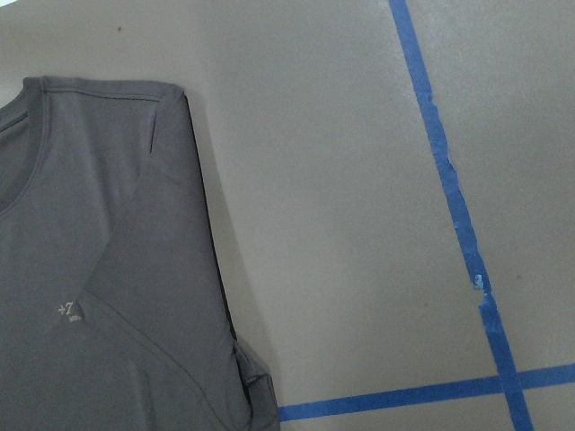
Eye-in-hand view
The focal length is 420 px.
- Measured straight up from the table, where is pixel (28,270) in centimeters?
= 0.0
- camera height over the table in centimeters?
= 27.5
